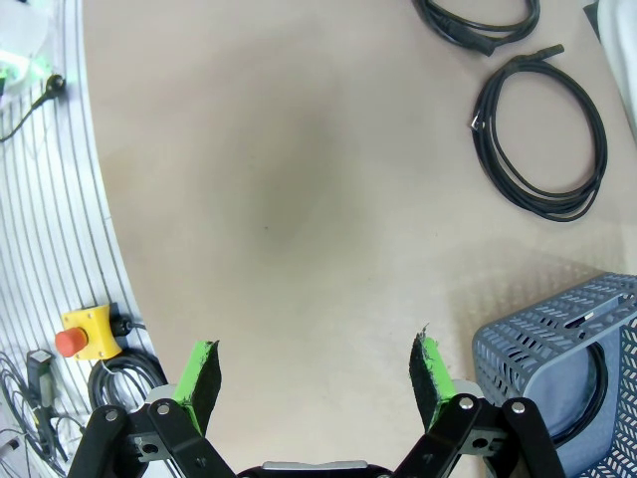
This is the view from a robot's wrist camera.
The spot at pixel (51, 269) vs the spot at pixel (478, 315): is the first one nearer the camera? Yes or no?
no

please estimate depth for the spot at pixel (590, 171)
(in m)
0.303 metres

How far do you reckon the spot at pixel (311, 399) is from the spot at pixel (162, 424), in m?
0.273 metres

